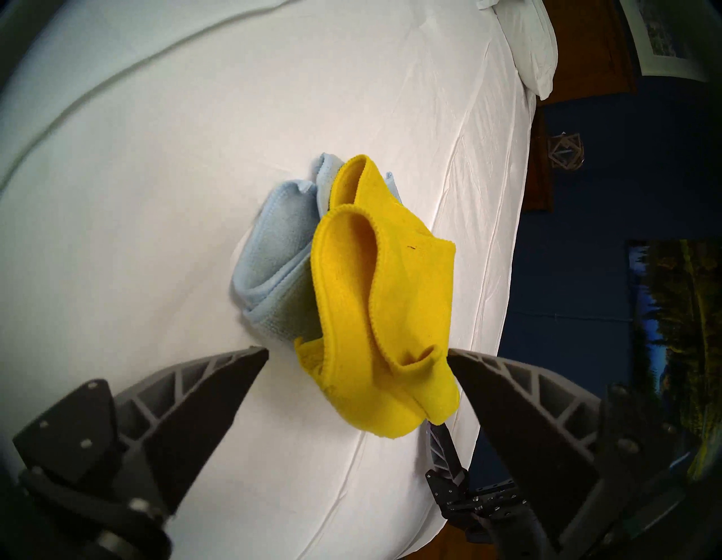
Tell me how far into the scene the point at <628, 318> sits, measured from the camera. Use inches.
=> 39.8
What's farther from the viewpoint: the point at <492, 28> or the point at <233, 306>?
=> point at <492, 28>
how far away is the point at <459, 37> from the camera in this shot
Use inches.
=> 17.3
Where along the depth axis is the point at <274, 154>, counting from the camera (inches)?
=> 5.9
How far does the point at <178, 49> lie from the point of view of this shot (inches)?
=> 4.0
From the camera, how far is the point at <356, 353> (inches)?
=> 4.5
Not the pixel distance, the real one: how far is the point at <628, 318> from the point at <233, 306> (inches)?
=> 60.7
